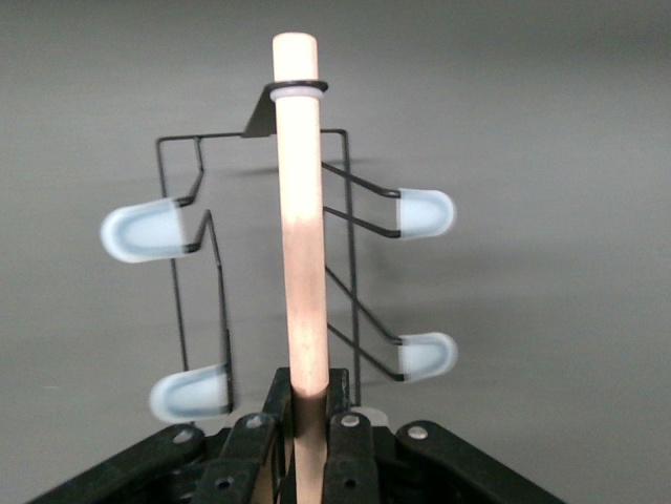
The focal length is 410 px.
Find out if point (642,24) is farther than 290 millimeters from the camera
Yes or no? Yes.
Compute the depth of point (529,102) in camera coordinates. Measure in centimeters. Roughly 38.8 centimeters.
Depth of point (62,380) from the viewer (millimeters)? Roughly 413 millimeters.
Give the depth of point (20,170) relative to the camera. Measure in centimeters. Roughly 38.0 centimeters.
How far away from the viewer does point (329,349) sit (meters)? Roughly 0.420 meters.
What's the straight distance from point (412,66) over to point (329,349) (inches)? Roughly 11.3 inches.
